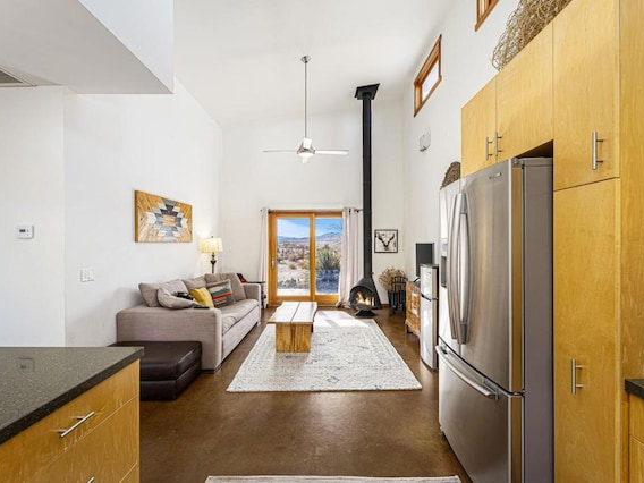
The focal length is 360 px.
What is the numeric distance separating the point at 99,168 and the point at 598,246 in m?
3.88

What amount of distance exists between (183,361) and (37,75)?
254 cm

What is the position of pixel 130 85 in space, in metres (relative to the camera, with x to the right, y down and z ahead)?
(-1.50, -1.22, 2.79)

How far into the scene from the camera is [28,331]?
292cm

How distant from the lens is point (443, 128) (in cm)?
494

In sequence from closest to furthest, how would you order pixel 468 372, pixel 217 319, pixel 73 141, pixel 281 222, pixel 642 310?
1. pixel 642 310
2. pixel 468 372
3. pixel 73 141
4. pixel 217 319
5. pixel 281 222

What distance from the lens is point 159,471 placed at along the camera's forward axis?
2.15 meters

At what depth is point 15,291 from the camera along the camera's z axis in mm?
2893

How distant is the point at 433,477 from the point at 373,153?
623cm

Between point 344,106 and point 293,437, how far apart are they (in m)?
6.22

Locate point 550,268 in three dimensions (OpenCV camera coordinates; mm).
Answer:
(1038, 121, 1615)

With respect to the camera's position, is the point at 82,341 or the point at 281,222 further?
the point at 281,222

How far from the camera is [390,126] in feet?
24.3

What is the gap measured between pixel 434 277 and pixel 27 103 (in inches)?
159

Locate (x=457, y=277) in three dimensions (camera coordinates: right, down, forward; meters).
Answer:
(0.81, 0.21, 2.12)

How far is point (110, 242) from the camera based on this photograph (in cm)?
359

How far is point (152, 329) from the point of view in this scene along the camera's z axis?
3.69 metres

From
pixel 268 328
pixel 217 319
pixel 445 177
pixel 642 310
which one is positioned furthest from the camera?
pixel 268 328

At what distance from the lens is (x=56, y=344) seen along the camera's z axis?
2948 millimetres

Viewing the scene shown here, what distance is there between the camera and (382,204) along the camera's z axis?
24.2 ft

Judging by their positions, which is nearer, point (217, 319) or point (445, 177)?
point (217, 319)

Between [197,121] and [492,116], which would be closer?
[492,116]

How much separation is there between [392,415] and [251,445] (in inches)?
43.7
